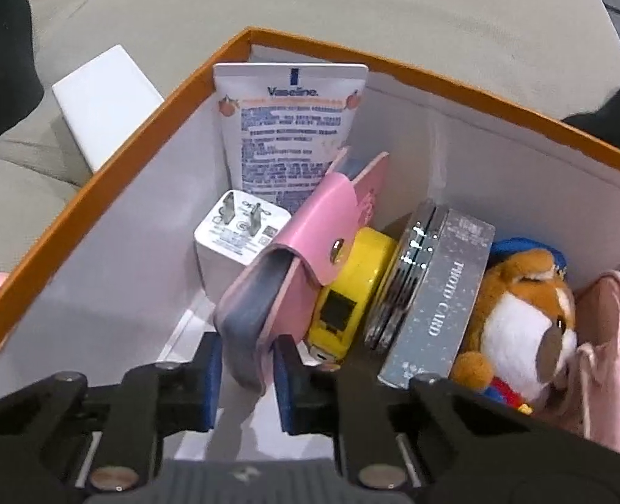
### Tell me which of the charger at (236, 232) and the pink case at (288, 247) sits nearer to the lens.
The pink case

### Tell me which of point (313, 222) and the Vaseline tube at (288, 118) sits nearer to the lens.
Point (313, 222)

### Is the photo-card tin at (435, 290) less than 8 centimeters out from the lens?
Nope

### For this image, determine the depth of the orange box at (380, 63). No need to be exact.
Approximately 17 centimeters

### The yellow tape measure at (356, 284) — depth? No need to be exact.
Approximately 18 centimeters

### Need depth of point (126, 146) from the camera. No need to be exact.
Approximately 14 centimeters

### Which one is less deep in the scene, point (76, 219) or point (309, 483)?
Point (309, 483)

